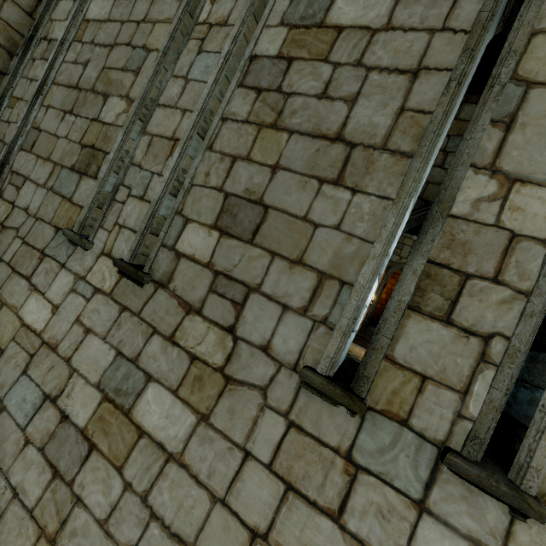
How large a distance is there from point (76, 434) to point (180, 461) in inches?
41.8

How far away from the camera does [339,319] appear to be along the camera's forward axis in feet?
6.58

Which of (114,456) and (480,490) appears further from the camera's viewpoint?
(114,456)

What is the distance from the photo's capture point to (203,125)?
9.64 feet

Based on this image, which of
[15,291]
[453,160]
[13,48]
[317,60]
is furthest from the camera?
[13,48]

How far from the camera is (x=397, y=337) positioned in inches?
73.7

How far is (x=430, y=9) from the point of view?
2.21 metres

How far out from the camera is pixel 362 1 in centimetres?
244

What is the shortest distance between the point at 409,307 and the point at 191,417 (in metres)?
1.84

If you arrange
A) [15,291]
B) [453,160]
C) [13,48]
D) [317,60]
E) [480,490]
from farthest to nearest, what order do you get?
1. [13,48]
2. [15,291]
3. [317,60]
4. [453,160]
5. [480,490]

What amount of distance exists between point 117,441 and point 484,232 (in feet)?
10.5

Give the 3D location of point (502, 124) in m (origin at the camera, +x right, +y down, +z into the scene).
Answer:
(1.58, -1.02, 1.88)

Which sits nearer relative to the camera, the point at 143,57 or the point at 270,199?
the point at 270,199

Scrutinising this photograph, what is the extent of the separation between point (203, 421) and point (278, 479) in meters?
0.68

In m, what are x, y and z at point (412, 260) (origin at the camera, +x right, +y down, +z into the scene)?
(0.99, -0.09, 1.93)

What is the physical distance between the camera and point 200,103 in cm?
289

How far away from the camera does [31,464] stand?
2406 mm

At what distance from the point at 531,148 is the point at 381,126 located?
0.98m

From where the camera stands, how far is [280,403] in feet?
6.61

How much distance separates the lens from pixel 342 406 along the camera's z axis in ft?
6.23

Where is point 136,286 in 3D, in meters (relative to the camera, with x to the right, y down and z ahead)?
(-1.37, 0.13, 2.75)

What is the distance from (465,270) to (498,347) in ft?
1.66

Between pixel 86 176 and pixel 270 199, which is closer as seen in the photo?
pixel 270 199
